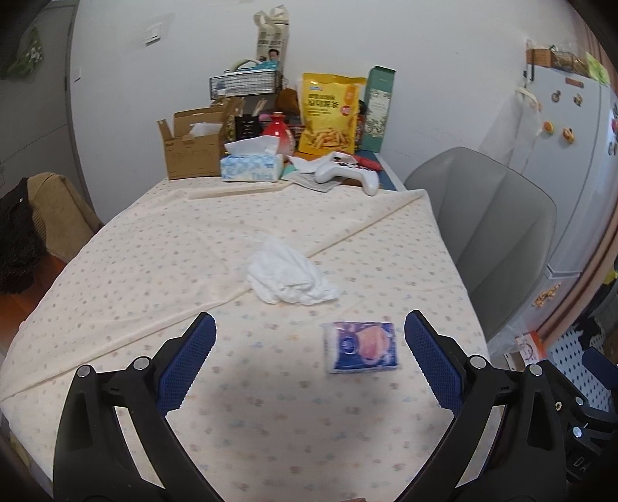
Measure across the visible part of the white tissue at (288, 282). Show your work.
True size ~ 9.7 cm
Edges: (251, 257), (318, 302)
Apparent size = sqrt((318 - 251)**2 + (302 - 257)**2) = 81 px
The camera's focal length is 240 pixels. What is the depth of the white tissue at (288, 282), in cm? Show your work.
Distance = focal length * true size / apparent size = 240 * 9.7 / 81 = 28.7 cm
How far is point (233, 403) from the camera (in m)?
0.176
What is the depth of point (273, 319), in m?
0.258
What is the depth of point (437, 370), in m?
0.072
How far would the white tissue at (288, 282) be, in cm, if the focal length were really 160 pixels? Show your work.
Distance = focal length * true size / apparent size = 160 * 9.7 / 81 = 19.2 cm
